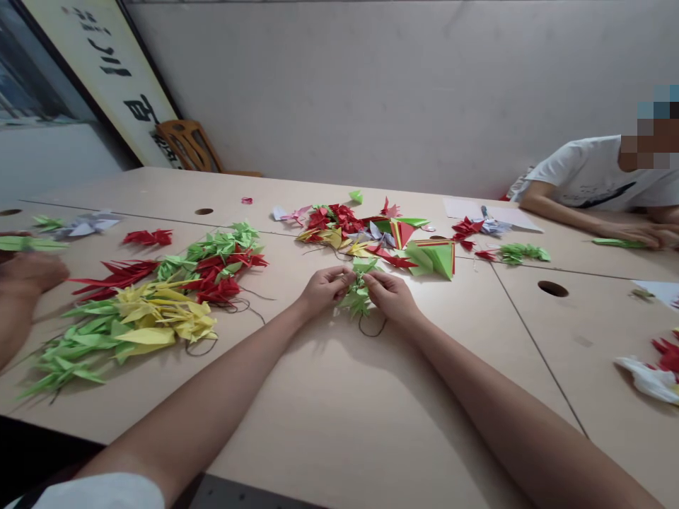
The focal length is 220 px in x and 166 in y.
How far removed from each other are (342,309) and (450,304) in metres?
0.208

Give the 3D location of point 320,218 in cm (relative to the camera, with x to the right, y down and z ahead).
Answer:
(-5.3, -13.3, 62.1)

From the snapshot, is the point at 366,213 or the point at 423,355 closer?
the point at 423,355

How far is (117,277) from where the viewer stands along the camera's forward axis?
42.5 cm

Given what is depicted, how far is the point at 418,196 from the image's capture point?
933 millimetres

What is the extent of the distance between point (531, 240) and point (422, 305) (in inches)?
20.35

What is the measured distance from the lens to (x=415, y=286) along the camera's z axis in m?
0.467

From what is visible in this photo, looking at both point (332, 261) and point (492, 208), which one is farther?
point (492, 208)

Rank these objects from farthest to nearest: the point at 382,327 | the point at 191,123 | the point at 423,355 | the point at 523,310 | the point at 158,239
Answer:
the point at 191,123, the point at 158,239, the point at 523,310, the point at 382,327, the point at 423,355

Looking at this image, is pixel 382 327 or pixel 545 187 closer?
pixel 382 327

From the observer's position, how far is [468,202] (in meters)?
0.909

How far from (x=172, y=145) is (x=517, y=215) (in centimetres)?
242.4

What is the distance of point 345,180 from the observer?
2020 mm

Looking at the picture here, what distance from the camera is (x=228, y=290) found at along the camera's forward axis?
39.8 centimetres

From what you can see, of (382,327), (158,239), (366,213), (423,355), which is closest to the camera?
(423,355)

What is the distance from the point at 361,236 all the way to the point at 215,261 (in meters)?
0.334

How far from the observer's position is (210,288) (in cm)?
41.0

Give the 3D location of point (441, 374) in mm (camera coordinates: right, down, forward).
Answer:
(133, 205, 290)

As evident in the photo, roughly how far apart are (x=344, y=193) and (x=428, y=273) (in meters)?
0.535

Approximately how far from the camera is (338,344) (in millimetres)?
345

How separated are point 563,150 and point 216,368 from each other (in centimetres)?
127.6

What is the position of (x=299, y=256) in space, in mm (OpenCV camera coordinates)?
(-97, 6, 533)

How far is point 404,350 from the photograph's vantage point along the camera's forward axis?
1.112 ft
